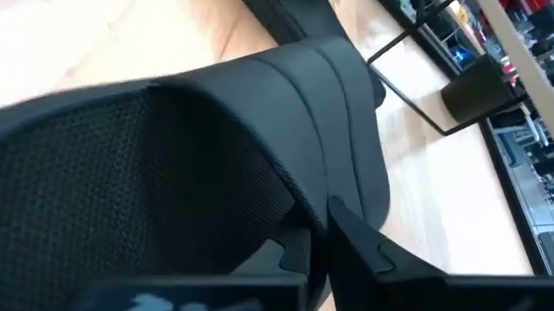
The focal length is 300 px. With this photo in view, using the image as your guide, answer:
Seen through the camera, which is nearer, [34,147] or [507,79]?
[34,147]

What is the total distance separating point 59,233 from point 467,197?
1.563 feet

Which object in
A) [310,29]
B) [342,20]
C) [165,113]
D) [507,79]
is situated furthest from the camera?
[507,79]

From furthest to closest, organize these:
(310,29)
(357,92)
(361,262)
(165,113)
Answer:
(310,29) → (357,92) → (165,113) → (361,262)

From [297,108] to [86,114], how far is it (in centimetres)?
7.0

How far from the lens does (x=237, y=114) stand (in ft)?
0.284

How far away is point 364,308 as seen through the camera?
62 millimetres

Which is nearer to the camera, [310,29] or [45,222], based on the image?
[45,222]

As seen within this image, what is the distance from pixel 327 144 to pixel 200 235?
6.2 cm

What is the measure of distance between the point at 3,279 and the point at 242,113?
0.081 m

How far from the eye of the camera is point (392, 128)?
1.175 ft

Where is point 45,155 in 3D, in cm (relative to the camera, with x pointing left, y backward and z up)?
(7.1, -9.5, 0.0)

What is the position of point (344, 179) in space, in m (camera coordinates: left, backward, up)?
(-0.027, -0.120, -0.010)

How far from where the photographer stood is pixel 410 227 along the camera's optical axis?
29.2cm

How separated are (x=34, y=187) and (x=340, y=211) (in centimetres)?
9.3

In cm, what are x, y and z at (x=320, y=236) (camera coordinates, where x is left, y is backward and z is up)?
(-1.3, -8.8, -2.4)

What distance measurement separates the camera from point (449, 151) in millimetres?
454

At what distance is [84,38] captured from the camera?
0.164 m

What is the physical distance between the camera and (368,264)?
0.060 m

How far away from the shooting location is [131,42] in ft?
0.596

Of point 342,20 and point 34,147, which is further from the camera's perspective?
point 342,20

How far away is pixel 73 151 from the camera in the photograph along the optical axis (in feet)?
0.326

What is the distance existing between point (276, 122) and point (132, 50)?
0.131 m
